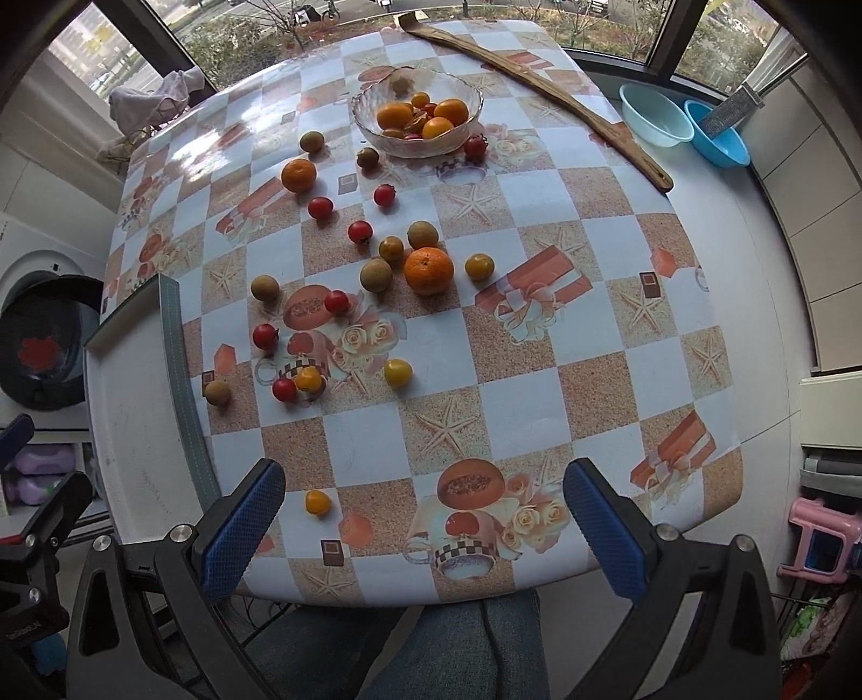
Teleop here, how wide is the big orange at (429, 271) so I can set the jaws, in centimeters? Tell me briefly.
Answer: Maybe 3.8 cm.
